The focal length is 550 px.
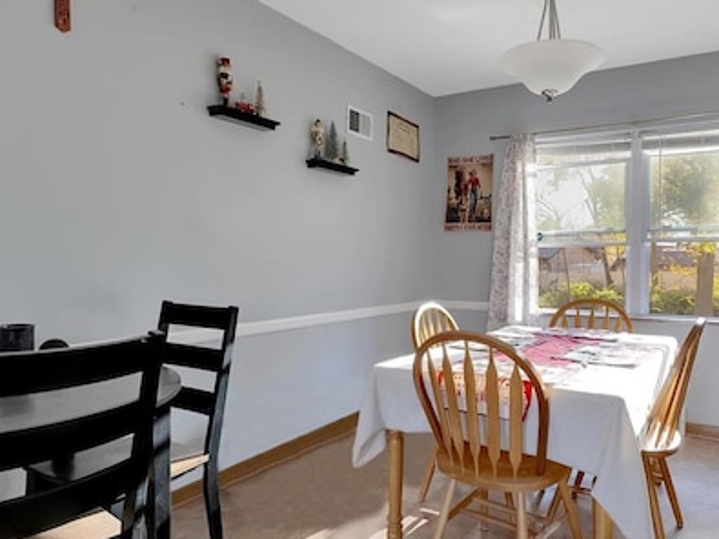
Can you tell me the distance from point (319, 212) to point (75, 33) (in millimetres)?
1610

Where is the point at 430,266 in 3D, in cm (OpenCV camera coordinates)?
(62, -2, 465)

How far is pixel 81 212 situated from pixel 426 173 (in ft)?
9.49

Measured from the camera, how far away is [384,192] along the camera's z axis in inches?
162

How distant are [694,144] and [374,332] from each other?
256 cm

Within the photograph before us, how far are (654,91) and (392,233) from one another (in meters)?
2.09

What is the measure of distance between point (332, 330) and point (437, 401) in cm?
189

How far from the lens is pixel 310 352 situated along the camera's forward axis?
3.47m

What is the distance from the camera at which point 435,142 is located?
465 cm

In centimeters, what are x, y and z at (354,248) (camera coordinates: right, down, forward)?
(-2, -14, 384)

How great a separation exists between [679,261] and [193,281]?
10.2 ft

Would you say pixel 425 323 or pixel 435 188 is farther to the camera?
pixel 435 188

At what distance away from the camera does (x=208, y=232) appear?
2835 millimetres

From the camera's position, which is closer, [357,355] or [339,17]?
[339,17]

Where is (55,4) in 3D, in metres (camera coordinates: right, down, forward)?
(-1.15, -1.01, 2.23)

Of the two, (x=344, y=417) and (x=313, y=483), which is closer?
(x=313, y=483)

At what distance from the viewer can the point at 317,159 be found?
3.37 m

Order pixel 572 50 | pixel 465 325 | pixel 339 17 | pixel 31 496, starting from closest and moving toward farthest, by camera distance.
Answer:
pixel 31 496 → pixel 572 50 → pixel 339 17 → pixel 465 325

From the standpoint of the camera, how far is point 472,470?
1.83 metres

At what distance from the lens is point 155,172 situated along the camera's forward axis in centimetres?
259

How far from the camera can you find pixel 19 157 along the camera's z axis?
84.2 inches

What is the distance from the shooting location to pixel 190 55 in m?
2.72

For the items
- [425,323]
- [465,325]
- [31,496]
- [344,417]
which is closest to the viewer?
[31,496]
